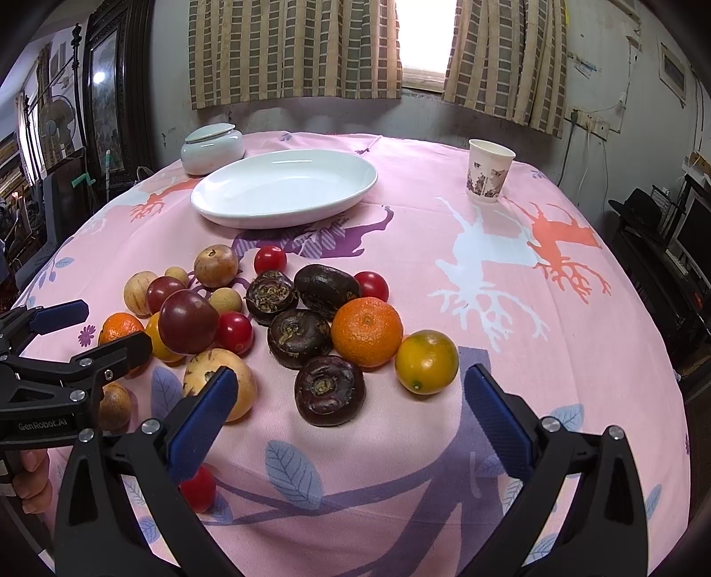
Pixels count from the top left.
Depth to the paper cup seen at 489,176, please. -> 13 inches
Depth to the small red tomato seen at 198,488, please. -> 4 inches
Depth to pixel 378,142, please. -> 21 inches
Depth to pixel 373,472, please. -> 5 inches
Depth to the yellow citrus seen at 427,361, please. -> 6 inches
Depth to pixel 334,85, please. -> 28 inches
